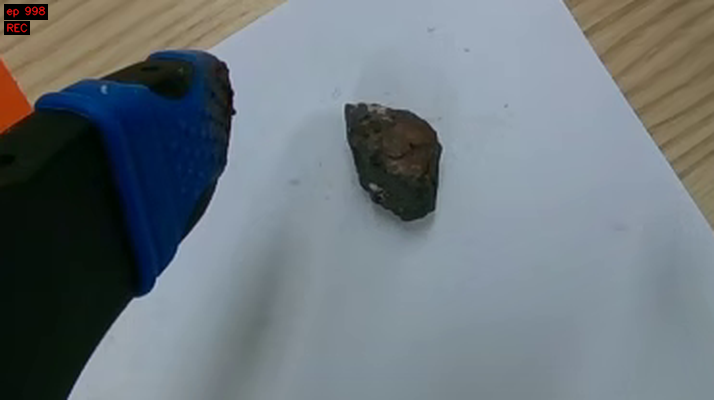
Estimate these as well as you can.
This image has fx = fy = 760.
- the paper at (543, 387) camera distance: 18 centimetres
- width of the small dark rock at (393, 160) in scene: 2 centimetres
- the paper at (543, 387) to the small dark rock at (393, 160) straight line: 7 centimetres
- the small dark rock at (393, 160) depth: 16 centimetres
